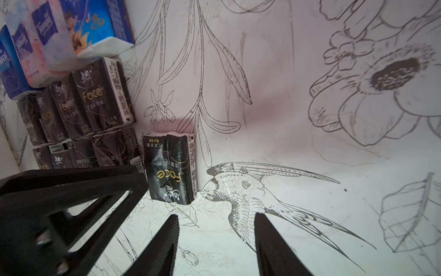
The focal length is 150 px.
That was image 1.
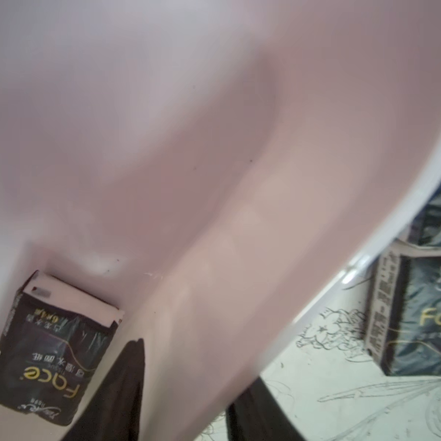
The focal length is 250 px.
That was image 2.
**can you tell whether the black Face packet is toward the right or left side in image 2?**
Left

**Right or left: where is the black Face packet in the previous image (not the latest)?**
Left

